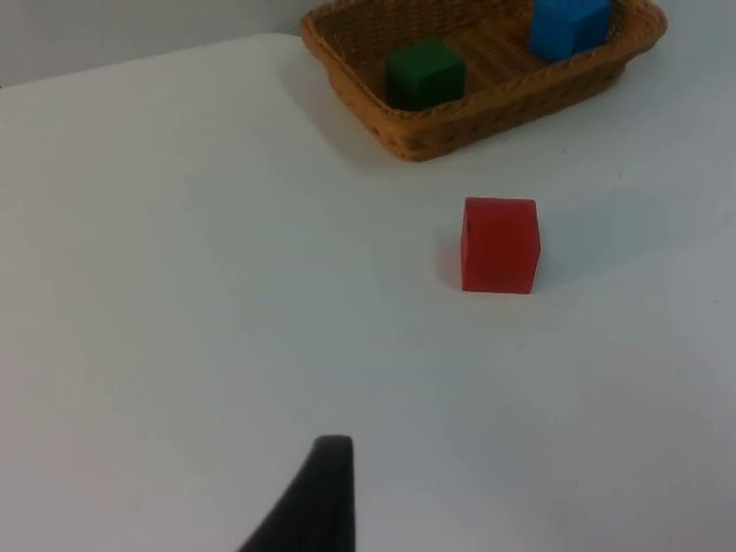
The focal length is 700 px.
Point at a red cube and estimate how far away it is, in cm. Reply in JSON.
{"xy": [498, 246], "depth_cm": 47.3}
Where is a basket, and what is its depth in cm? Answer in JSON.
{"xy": [484, 120], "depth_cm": 59.0}
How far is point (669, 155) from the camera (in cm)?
60.7
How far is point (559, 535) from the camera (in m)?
0.396
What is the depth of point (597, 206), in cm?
56.7
